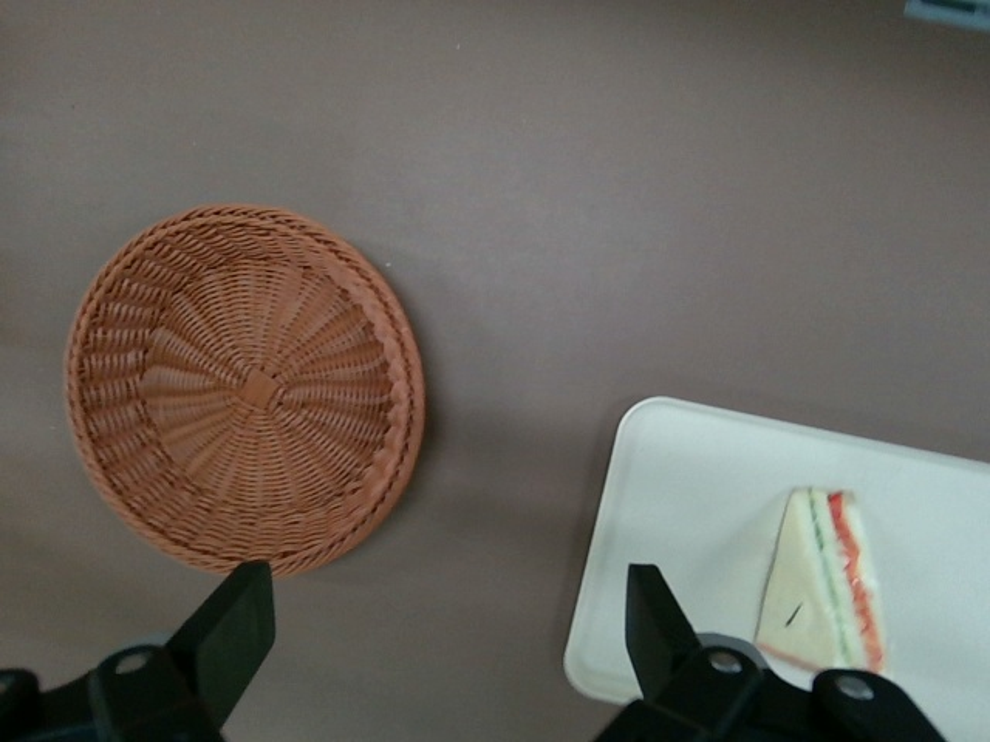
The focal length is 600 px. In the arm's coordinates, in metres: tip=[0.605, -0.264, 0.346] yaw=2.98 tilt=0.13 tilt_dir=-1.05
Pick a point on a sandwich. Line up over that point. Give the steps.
Sandwich: at (823, 582)
Spot straight below the gripper: (516, 413)
Offset right in the image ≈ 0.242 m
Offset up in the image ≈ -0.130 m
Image right, in the arm's axes = (cos(yaw), sin(yaw)) = (cos(2.98), sin(2.98)) = (-0.987, 0.161)
Image up, in the arm's axes = (-sin(yaw), cos(yaw)) = (-0.161, -0.987)
Move = offset right × image right + offset up × image up = 0.242 × (-0.987, 0.161) + (-0.130) × (-0.161, -0.987) = (-0.218, 0.167) m
Goal = tip + move = (0.605, -0.264) + (-0.218, 0.167) = (0.387, -0.097) m
Length of the move = √((-0.218)² + 0.167²) = 0.275 m
Lined up before the move (within 0.02 m)? 0.275 ≥ 0.02, so no
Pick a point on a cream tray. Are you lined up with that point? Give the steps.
Cream tray: at (681, 495)
Spot straight below the gripper: (516, 413)
Offset right in the image ≈ 0.138 m
Offset up in the image ≈ -0.069 m
Image right, in the arm's axes = (cos(yaw), sin(yaw)) = (cos(2.98), sin(2.98)) = (-0.987, 0.161)
Image up, in the arm's axes = (-sin(yaw), cos(yaw)) = (-0.161, -0.987)
Move = offset right × image right + offset up × image up = 0.138 × (-0.987, 0.161) + (-0.069) × (-0.161, -0.987) = (-0.125, 0.090) m
Goal = tip + move = (0.605, -0.264) + (-0.125, 0.090) = (0.480, -0.174) m
Length of the move = √((-0.125)² + 0.090²) = 0.154 m
Lined up (within 0.02 m)? 0.154 ≥ 0.02, so no
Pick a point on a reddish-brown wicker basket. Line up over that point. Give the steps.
Reddish-brown wicker basket: at (245, 385)
Spot straight below the gripper: (516, 413)
Offset right in the image ≈ -0.227 m
Offset up in the image ≈ 0.026 m
Image right, in the arm's axes = (cos(yaw), sin(yaw)) = (cos(2.98), sin(2.98)) = (-0.987, 0.161)
Image up, in the arm's axes = (-sin(yaw), cos(yaw)) = (-0.161, -0.987)
Move = offset right × image right + offset up × image up = -0.227 × (-0.987, 0.161) + 0.026 × (-0.161, -0.987) = (0.220, -0.062) m
Goal = tip + move = (0.605, -0.264) + (0.220, -0.062) = (0.825, -0.326) m
Length of the move = √(0.220² + (-0.062)²) = 0.229 m
Lined up before the move (within 0.02 m)? 0.229 ≥ 0.02, so no
